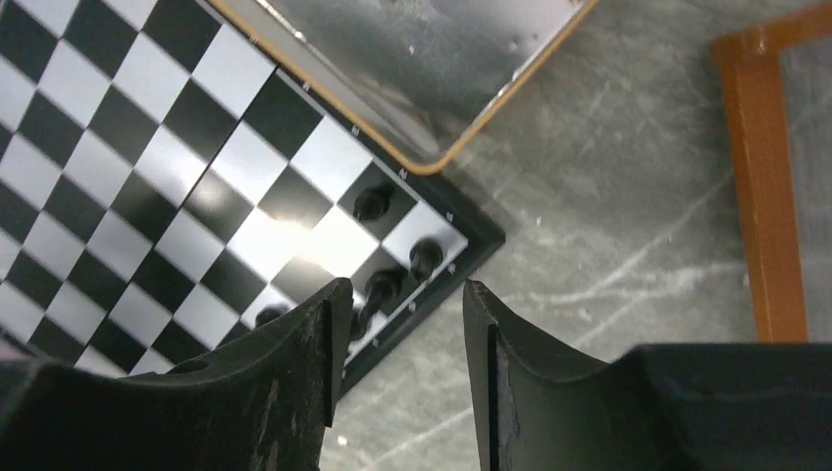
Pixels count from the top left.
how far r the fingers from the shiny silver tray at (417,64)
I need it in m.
0.120 m

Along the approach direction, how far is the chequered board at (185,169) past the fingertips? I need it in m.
0.090 m

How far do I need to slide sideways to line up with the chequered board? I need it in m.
Left: 0.122 m

